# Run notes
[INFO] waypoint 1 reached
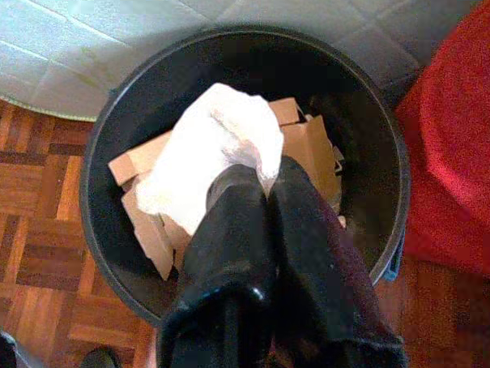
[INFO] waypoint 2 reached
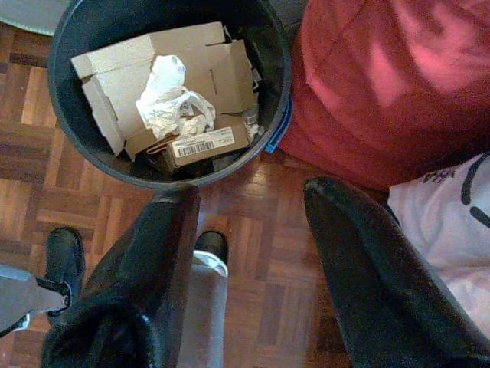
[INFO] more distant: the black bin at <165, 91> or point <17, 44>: point <17, 44>
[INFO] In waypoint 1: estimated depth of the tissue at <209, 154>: 107 millimeters
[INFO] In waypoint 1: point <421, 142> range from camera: 289 millimeters
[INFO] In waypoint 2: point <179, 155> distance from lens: 478 millimeters
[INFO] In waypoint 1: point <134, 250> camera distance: 339 millimeters
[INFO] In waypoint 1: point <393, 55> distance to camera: 345 millimeters
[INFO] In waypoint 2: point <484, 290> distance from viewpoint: 295 millimeters
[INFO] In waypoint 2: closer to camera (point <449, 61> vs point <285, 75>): point <449, 61>
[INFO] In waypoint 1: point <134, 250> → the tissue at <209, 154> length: 265 millimeters
